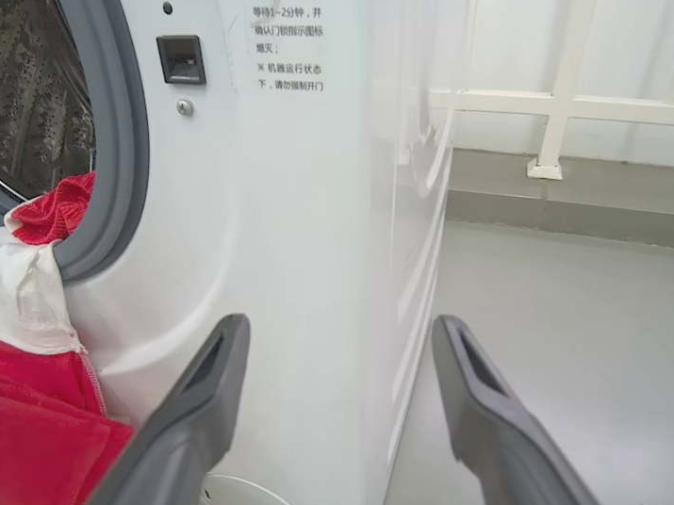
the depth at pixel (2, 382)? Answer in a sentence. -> From the lens, pixel (2, 382) is about 11.4 in away.
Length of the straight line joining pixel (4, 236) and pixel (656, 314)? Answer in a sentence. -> Pixel (4, 236) and pixel (656, 314) are 32.9 in apart.
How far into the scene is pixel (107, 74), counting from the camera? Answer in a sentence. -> The photo places pixel (107, 74) at a depth of 8.8 in.
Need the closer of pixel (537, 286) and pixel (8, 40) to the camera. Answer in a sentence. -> Out of pixel (537, 286) and pixel (8, 40), closest to the camera is pixel (8, 40).
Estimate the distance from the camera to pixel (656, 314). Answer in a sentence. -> Measured from the camera, pixel (656, 314) is 28.0 in away.
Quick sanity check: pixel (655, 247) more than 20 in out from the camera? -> Yep
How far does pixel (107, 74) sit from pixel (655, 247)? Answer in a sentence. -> Measured point to point, pixel (655, 247) and pixel (107, 74) are 36.5 in apart.
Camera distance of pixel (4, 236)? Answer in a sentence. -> The distance from the camera to pixel (4, 236) is 13.4 in.
